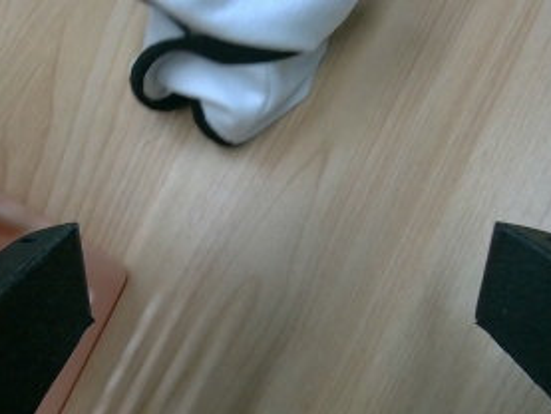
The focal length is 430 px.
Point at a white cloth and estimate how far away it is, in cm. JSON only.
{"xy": [227, 62], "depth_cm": 12.9}
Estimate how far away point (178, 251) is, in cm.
15.3
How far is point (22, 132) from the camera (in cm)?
18.4
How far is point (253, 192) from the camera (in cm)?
15.0
